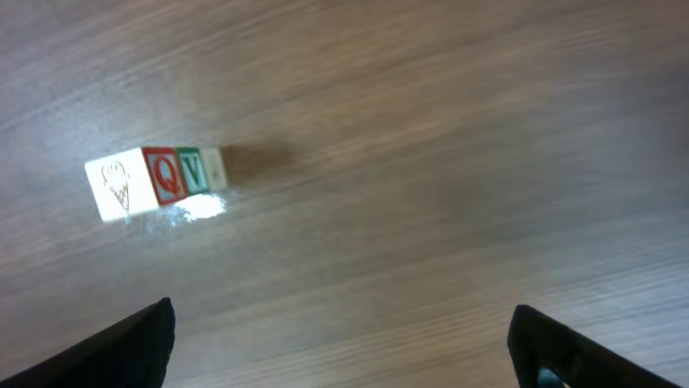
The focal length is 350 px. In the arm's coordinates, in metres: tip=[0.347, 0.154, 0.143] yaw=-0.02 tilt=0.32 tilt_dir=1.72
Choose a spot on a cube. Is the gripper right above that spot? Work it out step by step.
Cube: pixel (146, 177)
Spot straight below the gripper: (354, 218)
Gap right in the image ≈ -0.093 m
Gap up in the image ≈ 0.034 m
Image right, in the arm's axes = (cos(yaw), sin(yaw)) = (cos(-0.02), sin(-0.02)) = (1.000, -0.020)
Image up, in the arm's axes = (-sin(yaw), cos(yaw)) = (0.020, 1.000)
Move = gap right * image right + gap up * image up = -0.093 * (1.000, -0.020) + 0.034 * (0.020, 1.000) = (-0.092, 0.036) m
Goal = tip + move = (0.347, 0.154) + (-0.092, 0.036) = (0.255, 0.190) m
Distance to move = sqrt((-0.092)^2 + 0.036^2) = 0.099 m
Lined up (within 0.02 m)? 0.099 >= 0.02, so no
